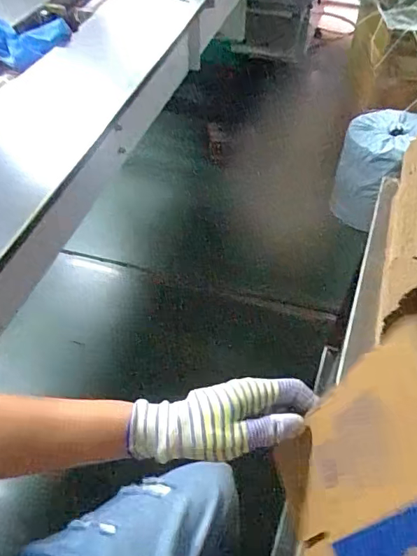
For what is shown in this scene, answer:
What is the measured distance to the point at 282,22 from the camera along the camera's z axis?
2.223 meters

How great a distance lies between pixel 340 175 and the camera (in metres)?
1.802

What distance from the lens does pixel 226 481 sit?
749 millimetres

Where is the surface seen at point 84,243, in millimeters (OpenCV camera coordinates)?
(-438, -122, 1678)

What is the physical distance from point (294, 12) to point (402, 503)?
2.303 meters

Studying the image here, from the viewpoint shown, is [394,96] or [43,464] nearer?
[43,464]

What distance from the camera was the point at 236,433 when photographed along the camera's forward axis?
1.211ft

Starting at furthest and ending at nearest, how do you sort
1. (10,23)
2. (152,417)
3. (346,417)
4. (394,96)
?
(394,96) → (10,23) → (152,417) → (346,417)

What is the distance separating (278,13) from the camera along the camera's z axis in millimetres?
2178

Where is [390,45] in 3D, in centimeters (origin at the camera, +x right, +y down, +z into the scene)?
(67.8, -86.4, 178.5)

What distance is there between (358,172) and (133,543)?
1535 mm

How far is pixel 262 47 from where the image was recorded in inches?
76.81

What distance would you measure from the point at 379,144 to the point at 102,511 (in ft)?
5.102

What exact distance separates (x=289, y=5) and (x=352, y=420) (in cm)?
222.1

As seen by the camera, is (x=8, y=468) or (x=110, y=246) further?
(x=110, y=246)

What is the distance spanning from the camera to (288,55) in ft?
7.106

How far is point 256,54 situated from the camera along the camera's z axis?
6.488 feet

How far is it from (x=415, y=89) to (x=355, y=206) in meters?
0.635

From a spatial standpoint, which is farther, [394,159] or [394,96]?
[394,96]

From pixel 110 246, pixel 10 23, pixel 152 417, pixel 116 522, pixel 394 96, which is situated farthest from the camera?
pixel 394 96

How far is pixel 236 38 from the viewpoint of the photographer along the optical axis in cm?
190.5

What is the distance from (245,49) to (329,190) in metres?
0.670

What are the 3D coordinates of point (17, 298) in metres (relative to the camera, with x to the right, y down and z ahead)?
(-0.354, 0.039, 0.879)
